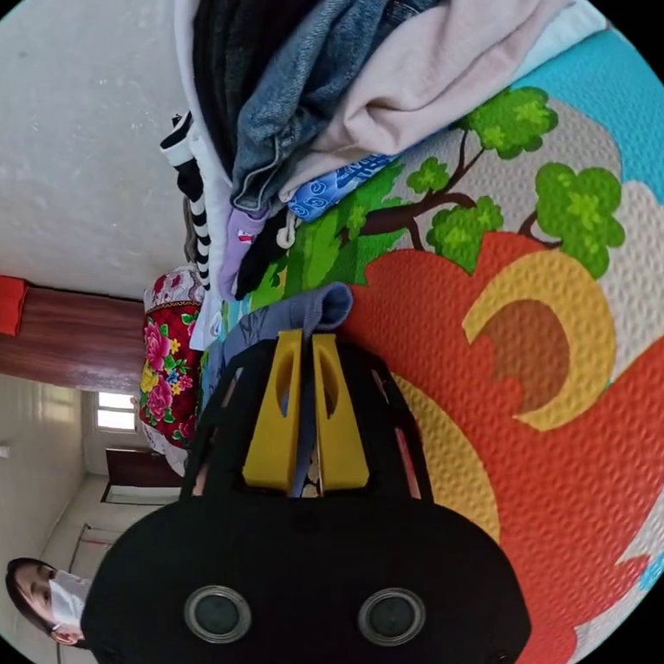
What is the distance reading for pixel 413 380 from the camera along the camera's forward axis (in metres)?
0.130

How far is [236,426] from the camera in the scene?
2.68 inches

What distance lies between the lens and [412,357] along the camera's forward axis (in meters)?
0.134

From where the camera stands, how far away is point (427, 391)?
0.398 feet

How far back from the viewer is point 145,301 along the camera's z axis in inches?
44.61

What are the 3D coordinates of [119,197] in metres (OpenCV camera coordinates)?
(-0.629, -0.416, 0.489)

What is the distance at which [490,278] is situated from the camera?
101mm

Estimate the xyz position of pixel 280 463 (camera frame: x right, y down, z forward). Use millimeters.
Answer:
(-14, 36, 61)

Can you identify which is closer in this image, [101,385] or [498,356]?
[498,356]

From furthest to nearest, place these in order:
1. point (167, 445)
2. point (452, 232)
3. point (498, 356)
1. point (167, 445)
2. point (452, 232)
3. point (498, 356)

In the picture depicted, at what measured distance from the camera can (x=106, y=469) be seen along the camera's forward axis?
2.932m

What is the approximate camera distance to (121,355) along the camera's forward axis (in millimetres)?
1283

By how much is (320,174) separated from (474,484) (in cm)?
22.5

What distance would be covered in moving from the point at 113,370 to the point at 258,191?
1.816 meters

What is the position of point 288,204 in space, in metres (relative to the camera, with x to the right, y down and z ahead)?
(-0.041, -0.126, 0.220)

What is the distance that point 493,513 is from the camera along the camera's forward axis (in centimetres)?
7.6

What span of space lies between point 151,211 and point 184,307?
0.459m

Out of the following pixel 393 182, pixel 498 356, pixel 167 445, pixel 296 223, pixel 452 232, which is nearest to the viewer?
pixel 498 356

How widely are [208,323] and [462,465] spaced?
84.9cm

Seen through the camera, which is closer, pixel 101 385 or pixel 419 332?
pixel 419 332

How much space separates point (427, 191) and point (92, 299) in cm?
201.5

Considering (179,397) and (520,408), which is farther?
(179,397)
